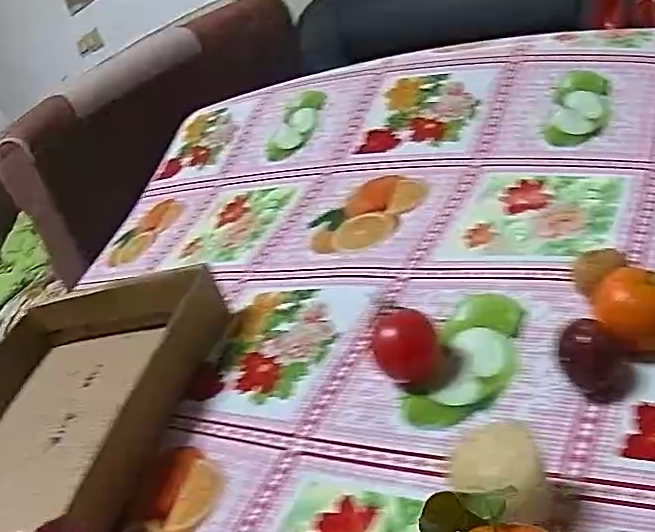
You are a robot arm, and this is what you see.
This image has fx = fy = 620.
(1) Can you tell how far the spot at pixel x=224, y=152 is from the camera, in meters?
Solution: Roughly 0.584 m.
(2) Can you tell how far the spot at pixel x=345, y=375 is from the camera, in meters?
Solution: Roughly 0.291 m.
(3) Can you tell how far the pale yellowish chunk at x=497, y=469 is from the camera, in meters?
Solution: Roughly 0.173 m.
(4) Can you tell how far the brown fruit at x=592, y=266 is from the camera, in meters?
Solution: Roughly 0.253 m.
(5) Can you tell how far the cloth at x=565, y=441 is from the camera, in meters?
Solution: Roughly 0.207 m.
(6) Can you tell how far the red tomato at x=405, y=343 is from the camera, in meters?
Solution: Roughly 0.257 m.
